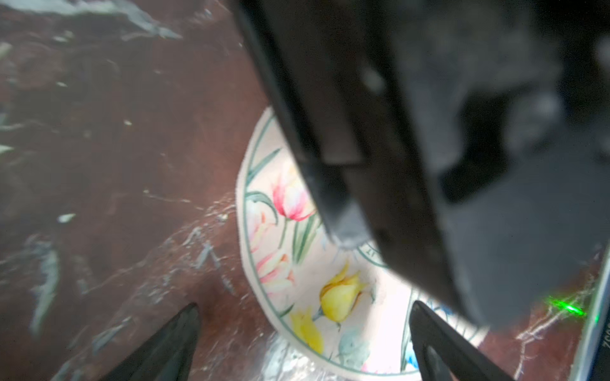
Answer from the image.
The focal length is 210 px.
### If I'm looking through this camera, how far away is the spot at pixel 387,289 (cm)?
The spot at pixel 387,289 sits about 12.1 cm away.

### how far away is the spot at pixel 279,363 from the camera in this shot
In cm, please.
It's 10.9 cm away.

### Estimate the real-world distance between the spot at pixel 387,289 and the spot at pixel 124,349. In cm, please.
Somewhere around 13.2 cm.

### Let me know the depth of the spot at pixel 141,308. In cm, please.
That's 10.0 cm.

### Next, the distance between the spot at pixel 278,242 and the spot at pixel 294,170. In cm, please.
My estimate is 3.7 cm.

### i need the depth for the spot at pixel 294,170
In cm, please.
About 11.7 cm from the camera.

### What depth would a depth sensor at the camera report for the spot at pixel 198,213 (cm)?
10.8 cm from the camera.

